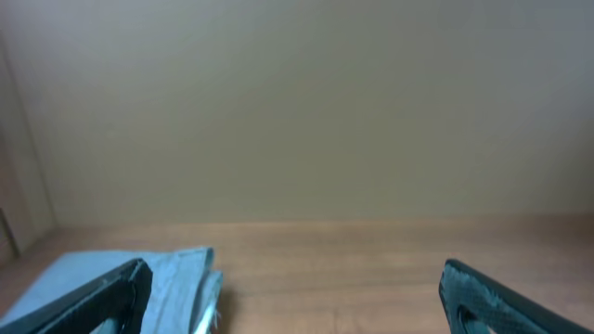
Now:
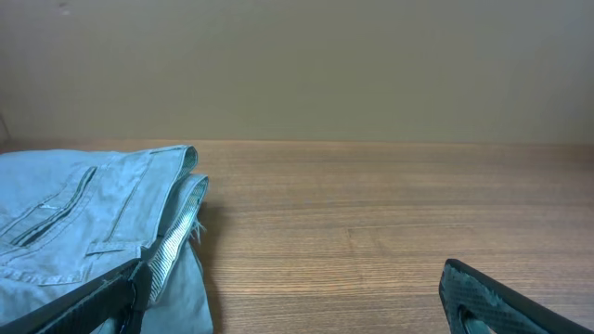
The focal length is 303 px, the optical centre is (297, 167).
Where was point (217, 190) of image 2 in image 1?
[229, 276]
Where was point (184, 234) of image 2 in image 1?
[206, 326]
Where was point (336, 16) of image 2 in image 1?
[322, 126]
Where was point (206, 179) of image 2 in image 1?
[221, 275]
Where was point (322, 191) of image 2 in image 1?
[315, 274]
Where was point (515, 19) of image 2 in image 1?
[468, 121]
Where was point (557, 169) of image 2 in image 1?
[519, 242]
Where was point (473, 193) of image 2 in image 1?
hidden
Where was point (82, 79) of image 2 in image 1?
[119, 180]
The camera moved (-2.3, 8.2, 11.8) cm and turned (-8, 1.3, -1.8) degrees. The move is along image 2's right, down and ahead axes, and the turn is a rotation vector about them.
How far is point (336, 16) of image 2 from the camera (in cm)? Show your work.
Match in image 1: (322, 126)
Lens distortion: small
With the camera's turn undone = (322, 126) rotated by (8, -1.3, 1.8) degrees = (318, 83)
Parallax in y = 83 - 16 = 67 px
Pixels from centre = 83 - 167 = -84 px
Depth = (focal length · move down - pixels from centre · move ahead) / parallax = (303 · 8.2 - (-84) · 11.8) / 67 = (2484.6 - (-991.2)) / 67 = 3475.8 / 67 = 51.9 cm
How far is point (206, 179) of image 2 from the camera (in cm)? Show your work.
Match in image 1: (221, 275)
Lens distortion: small
With the camera's turn undone = (221, 275) rotated by (8, -1.3, 1.8) degrees = (214, 227)
Parallax in y = 227 - 179 = 48 px
Pixels from centre = 227 - 167 = 60 px
Depth = (focal length · move down - pixels from centre · move ahead) / parallax = (303 · 8.2 - 60 · 11.8) / 48 = (2484.6 - 708) / 48 = 1776.6 / 48 = 37.0 cm
